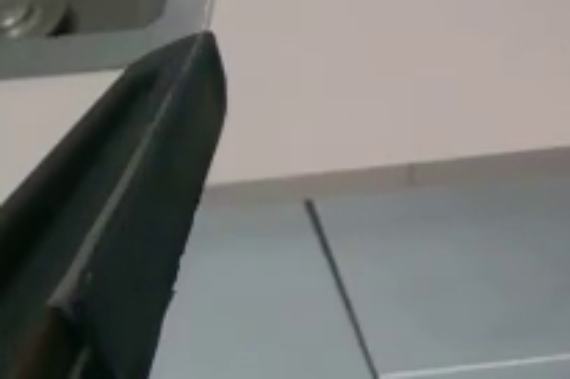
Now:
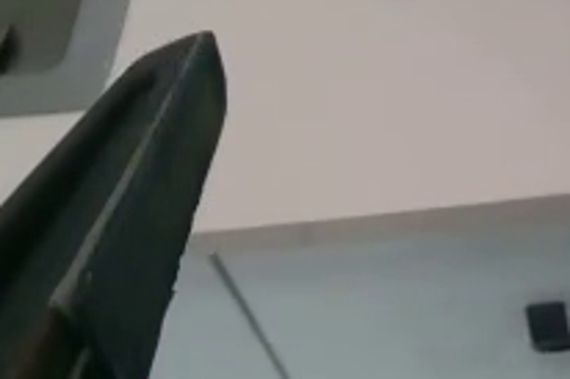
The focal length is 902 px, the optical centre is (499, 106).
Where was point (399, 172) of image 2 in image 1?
[497, 117]
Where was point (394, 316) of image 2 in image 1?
[472, 269]
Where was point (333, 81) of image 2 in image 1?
[425, 34]
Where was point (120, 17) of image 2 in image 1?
out of view
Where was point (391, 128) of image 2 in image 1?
[486, 77]
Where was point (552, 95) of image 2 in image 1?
out of view
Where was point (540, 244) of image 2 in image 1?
out of view
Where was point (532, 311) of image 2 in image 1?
out of view
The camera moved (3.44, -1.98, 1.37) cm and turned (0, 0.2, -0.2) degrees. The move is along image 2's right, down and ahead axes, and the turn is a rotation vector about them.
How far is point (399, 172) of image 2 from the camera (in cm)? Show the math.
Same point in image 1: (497, 117)
Lens distortion: small
Corrected for the turn = (497, 117) rotated by (0, -0.2, 0.2) degrees = (494, 117)
Parallax in x = 494 - 399 = 95 px
Pixels from centre = 494 - 499 = -5 px
Depth = (focal length * move right - pixels from centre * move ahead) / parallax = (902 * 3.44 - (-5) * 1.37) / 95 = (3102.88 - (-6.85)) / 95 = 3109.73 / 95 = 32.7 cm
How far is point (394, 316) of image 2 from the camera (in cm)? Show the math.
Same point in image 1: (472, 269)
Lens distortion: small
Corrected for the turn = (472, 269) rotated by (0, -0.2, 0.2) degrees = (468, 269)
Parallax in x = 468 - 394 = 74 px
Pixels from centre = 468 - 499 = -31 px
Depth = (focal length * move right - pixels from centre * move ahead) / parallax = (902 * 3.44 - (-31) * 1.37) / 74 = (3102.88 - (-42.47)) / 74 = 3145.35 / 74 = 42.5 cm
